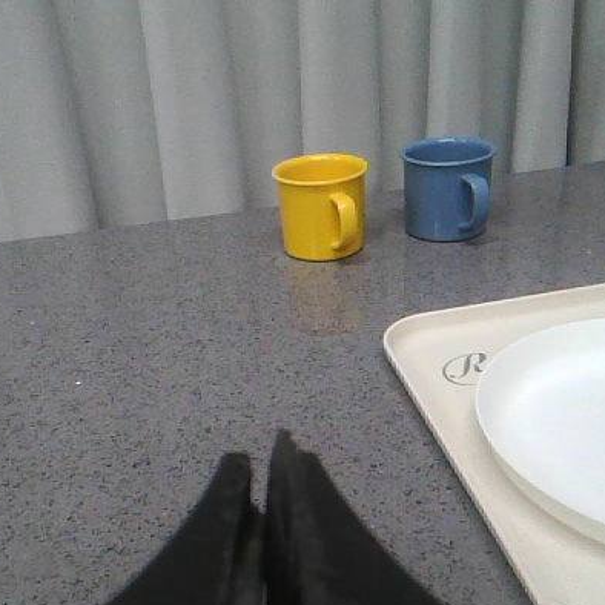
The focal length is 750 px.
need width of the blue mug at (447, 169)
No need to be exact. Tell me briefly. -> That'd be about 7 cm.
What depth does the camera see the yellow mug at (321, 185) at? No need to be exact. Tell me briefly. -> Somewhere near 57 cm.
